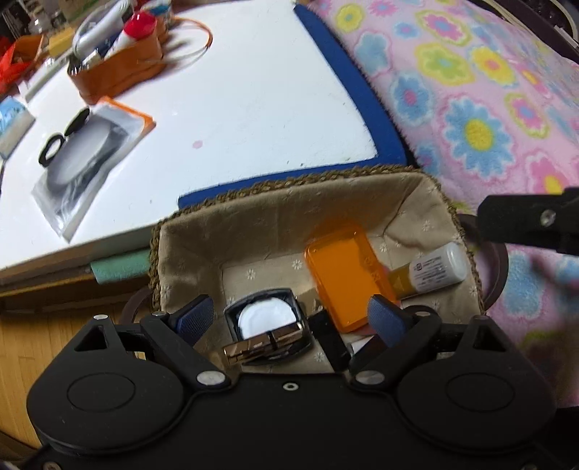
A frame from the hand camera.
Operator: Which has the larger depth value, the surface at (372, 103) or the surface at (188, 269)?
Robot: the surface at (372, 103)
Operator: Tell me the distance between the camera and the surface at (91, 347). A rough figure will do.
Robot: 70 mm
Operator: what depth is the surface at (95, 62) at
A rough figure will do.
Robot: 216 mm
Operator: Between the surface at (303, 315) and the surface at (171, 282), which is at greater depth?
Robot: the surface at (303, 315)
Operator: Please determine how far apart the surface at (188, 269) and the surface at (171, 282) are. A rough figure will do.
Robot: 26 mm
